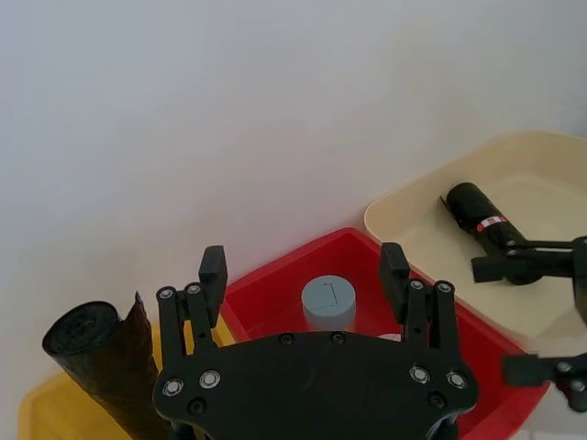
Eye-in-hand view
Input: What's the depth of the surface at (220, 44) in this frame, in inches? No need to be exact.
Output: 11 in
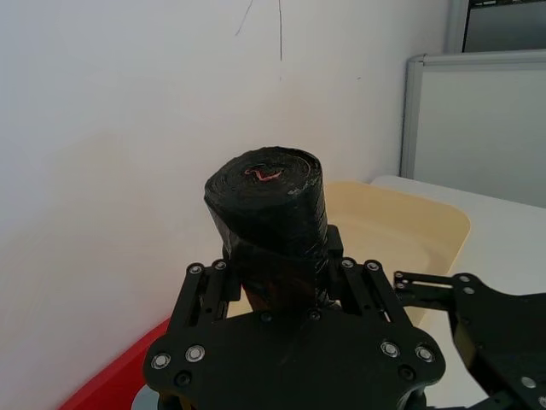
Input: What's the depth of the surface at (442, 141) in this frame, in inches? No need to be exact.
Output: 31 in
